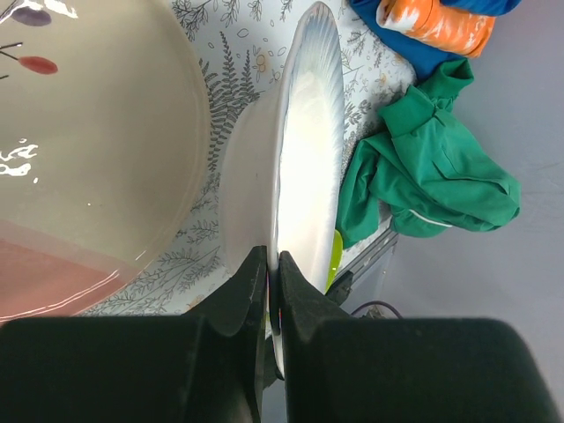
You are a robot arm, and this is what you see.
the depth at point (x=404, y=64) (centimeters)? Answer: About 45.1cm
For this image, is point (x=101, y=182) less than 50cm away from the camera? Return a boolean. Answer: True
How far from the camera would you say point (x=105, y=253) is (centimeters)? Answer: About 22.3cm
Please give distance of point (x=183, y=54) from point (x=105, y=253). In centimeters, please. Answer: About 13.4cm
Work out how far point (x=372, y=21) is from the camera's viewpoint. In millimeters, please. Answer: About 335mm
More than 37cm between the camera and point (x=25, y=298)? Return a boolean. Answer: False
